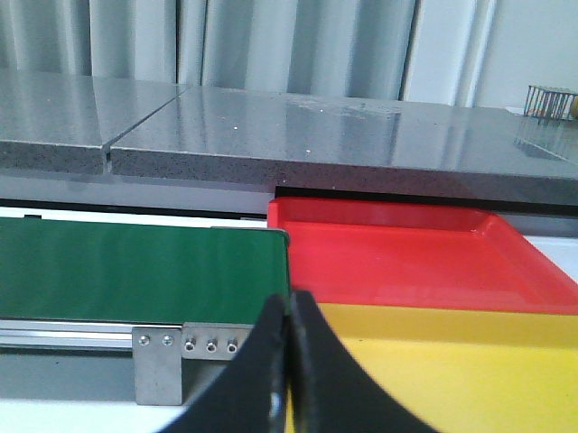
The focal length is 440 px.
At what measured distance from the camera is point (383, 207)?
0.620 m

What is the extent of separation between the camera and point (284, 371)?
0.262ft

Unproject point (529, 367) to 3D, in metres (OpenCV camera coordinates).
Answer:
(0.210, 0.139, 0.387)

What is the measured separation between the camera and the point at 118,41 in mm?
1173

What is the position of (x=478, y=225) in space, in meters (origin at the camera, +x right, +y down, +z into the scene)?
(0.270, 0.027, 0.630)

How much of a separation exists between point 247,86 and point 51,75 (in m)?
0.496

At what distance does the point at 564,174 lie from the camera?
24.58 inches

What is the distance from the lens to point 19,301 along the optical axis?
31.4 cm

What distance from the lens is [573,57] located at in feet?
3.784

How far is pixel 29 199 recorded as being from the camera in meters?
0.620

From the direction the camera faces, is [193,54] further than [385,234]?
Yes

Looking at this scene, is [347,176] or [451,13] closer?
[347,176]

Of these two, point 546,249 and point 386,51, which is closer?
point 546,249

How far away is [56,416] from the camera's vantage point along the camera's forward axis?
12.25 inches

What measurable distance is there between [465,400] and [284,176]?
13.56 inches

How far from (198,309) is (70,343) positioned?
0.280 feet

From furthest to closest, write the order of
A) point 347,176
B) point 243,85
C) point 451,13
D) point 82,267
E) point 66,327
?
point 243,85
point 451,13
point 347,176
point 82,267
point 66,327

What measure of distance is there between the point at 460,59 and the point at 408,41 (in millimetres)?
139

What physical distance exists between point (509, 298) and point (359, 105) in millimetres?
650

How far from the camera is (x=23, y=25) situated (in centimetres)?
114.2

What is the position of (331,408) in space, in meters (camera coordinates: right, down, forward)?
(0.007, 0.030, 0.066)

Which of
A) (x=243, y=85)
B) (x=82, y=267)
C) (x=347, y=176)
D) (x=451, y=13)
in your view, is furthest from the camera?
(x=243, y=85)

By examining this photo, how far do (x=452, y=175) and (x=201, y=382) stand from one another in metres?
0.422
